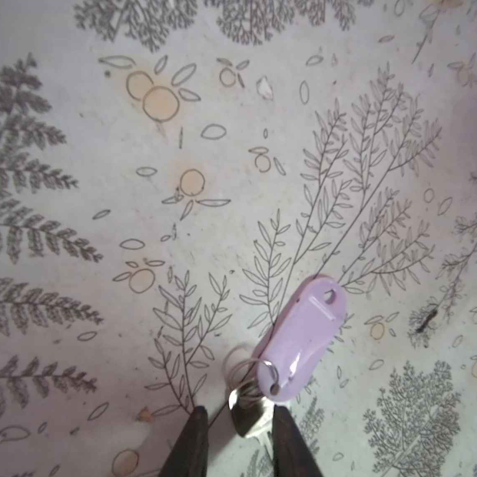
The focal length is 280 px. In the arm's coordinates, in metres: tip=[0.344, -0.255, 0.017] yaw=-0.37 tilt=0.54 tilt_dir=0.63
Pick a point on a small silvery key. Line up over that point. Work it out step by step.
Small silvery key: at (247, 419)
Spot straight below the gripper: (232, 411)
Gap right in the picture ~ 0.006 m
Gap up in the picture ~ -0.004 m
Picture right, in the arm's axes = (cos(yaw), sin(yaw)) = (cos(-0.37), sin(-0.37)) = (0.932, -0.362)
Picture up, in the arm's axes = (-sin(yaw), cos(yaw)) = (0.362, 0.932)
Move = gap right * picture right + gap up * picture up = 0.006 * (0.932, -0.362) + (-0.004) * (0.362, 0.932) = (0.004, -0.006) m
New position = tip + move = (0.344, -0.255) + (0.004, -0.006) = (0.348, -0.261) m
Length of the move = sqrt(0.004**2 + (-0.006)**2) = 0.007 m
Lined up already (within 0.02 m)? 0.007 < 0.02, so yes
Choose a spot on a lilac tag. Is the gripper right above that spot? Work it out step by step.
Lilac tag: at (303, 337)
Spot straight below the gripper: (232, 411)
Gap right in the picture ~ 0.029 m
Gap up in the picture ~ 0.023 m
Picture right, in the arm's axes = (cos(yaw), sin(yaw)) = (cos(-0.37), sin(-0.37)) = (0.932, -0.362)
Picture up, in the arm's axes = (-sin(yaw), cos(yaw)) = (0.362, 0.932)
Move = gap right * picture right + gap up * picture up = 0.029 * (0.932, -0.362) + 0.023 * (0.362, 0.932) = (0.035, 0.011) m
New position = tip + move = (0.344, -0.255) + (0.035, 0.011) = (0.379, -0.244) m
Length of the move = sqrt(0.035**2 + 0.011**2) = 0.037 m
Lined up (within 0.02 m)? 0.037 >= 0.02, so no
